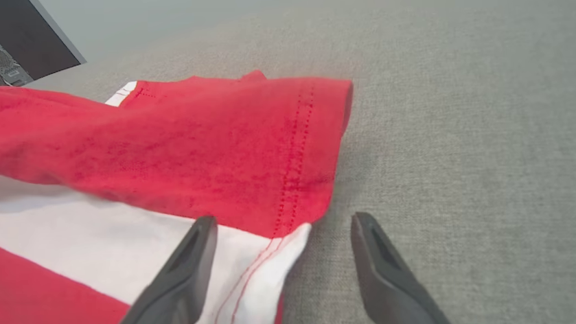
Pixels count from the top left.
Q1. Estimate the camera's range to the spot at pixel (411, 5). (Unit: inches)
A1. 9.3 in

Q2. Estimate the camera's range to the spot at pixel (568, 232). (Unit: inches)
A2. 4.0 in

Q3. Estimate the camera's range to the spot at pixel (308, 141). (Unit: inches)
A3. 5.1 in

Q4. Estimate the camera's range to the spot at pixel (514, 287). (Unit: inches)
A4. 3.8 in

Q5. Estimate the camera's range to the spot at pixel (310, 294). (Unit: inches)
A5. 4.5 in

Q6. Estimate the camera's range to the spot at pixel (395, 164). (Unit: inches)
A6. 5.5 in

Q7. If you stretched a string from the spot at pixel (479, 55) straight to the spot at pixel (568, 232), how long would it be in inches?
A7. 4.0 in

